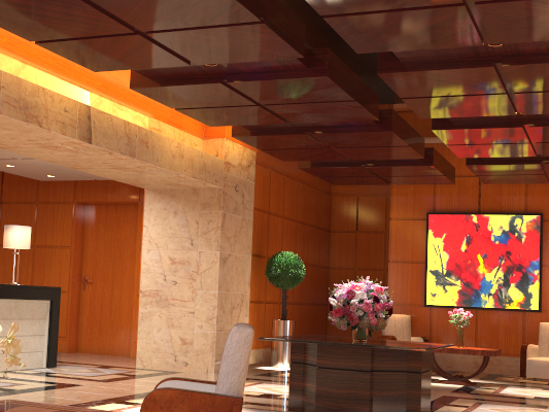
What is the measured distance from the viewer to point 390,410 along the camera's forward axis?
28.9 feet

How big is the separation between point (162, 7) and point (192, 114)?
13.3 feet

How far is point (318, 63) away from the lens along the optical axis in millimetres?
8963

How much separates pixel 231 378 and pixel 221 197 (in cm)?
860

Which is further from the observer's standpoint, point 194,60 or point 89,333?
point 89,333

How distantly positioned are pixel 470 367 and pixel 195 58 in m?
10.4

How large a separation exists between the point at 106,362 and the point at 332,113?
19.9 ft

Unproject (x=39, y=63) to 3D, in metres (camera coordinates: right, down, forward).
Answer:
(-2.52, -1.54, 9.66)

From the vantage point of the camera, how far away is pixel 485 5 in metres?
6.74

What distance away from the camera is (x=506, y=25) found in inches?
283

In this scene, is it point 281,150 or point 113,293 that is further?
point 113,293

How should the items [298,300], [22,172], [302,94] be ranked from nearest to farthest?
[302,94] < [22,172] < [298,300]

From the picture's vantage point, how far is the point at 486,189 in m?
17.0

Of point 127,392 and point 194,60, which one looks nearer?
point 194,60

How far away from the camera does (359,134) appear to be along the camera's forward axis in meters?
11.9

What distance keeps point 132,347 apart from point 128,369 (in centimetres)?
213

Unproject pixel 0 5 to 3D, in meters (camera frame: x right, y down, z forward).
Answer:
(-2.12, -1.55, 6.92)

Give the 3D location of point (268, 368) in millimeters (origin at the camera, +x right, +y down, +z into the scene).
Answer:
(-106, 2654, 14954)

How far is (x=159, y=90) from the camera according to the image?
31.7 ft

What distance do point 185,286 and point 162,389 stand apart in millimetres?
8674

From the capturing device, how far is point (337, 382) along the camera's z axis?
8.72 metres

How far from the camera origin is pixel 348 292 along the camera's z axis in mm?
9181

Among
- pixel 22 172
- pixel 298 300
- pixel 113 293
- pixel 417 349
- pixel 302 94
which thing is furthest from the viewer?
pixel 298 300
